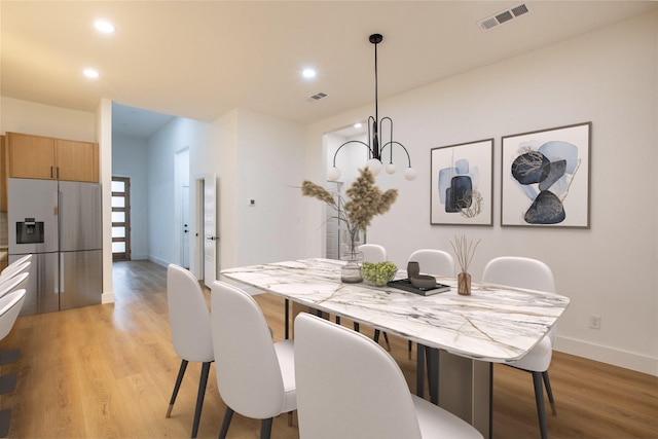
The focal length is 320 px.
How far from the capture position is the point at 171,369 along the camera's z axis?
248 cm

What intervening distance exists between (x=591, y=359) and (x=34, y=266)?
19.5 ft

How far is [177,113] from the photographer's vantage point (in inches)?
192

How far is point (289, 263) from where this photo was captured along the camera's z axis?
2658 mm

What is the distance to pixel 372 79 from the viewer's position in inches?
144

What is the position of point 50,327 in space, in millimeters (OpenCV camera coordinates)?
(-3021, 1173, 3438)

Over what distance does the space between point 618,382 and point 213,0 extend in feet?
13.3

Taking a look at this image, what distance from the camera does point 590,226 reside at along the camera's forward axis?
106 inches

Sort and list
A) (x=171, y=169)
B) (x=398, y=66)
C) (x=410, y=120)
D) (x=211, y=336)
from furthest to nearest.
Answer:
1. (x=171, y=169)
2. (x=410, y=120)
3. (x=398, y=66)
4. (x=211, y=336)

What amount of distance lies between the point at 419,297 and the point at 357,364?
0.89 meters

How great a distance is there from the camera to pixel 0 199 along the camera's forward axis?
13.1 feet

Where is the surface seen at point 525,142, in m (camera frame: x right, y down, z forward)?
(1.88, -0.73, 3.02)

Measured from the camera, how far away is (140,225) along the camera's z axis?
27.8 ft

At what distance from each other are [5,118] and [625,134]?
6.96 meters

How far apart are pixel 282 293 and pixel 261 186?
353 cm

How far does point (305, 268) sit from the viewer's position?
2.41m

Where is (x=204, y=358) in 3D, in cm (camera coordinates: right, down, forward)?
(-64, 72, 163)

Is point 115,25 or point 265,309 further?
point 265,309

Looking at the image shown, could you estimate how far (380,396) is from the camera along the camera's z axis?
2.47 ft

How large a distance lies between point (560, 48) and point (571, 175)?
1153mm

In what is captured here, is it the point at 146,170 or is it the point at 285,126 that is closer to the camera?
the point at 285,126

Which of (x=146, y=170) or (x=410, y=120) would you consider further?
(x=146, y=170)

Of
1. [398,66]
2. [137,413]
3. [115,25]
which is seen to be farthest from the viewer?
[398,66]
